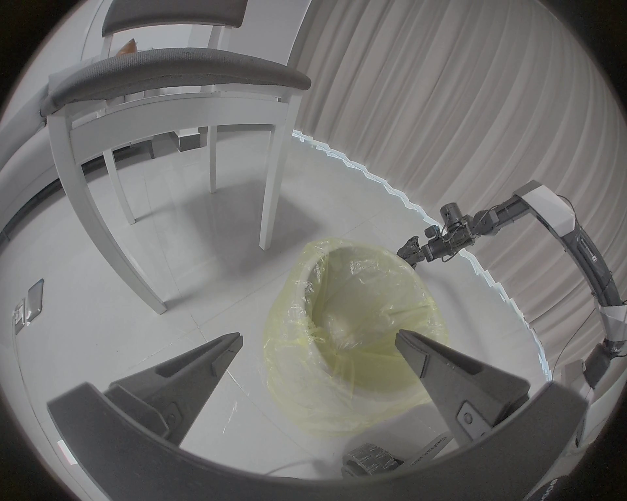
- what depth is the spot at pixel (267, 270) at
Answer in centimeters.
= 47.0
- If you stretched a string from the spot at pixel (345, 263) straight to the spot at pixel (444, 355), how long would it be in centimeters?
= 23.9
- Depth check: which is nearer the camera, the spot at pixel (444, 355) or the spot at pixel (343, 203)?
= spot at pixel (444, 355)
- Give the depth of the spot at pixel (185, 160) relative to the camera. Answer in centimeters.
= 72.4
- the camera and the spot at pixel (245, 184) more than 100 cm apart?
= no
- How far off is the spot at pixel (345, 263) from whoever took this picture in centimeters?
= 28.9
